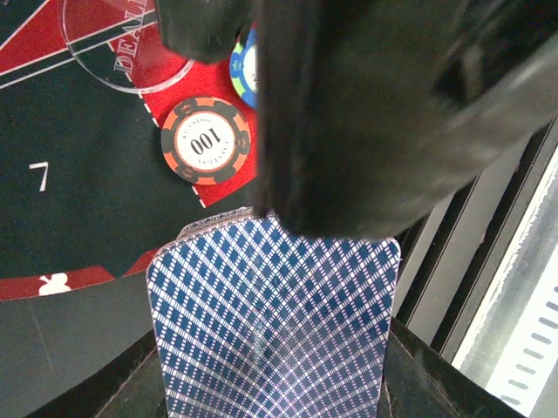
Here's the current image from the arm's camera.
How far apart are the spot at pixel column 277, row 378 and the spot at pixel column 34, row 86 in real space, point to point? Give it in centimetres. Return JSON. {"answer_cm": 16.6}
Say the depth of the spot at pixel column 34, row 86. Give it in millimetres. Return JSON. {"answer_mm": 156}
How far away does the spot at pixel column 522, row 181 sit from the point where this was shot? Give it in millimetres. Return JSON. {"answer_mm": 204}
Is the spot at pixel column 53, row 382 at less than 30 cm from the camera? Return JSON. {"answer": true}
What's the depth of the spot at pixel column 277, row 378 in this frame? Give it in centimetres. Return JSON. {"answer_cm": 8.6}
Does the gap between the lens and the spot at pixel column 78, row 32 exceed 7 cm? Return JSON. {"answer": true}
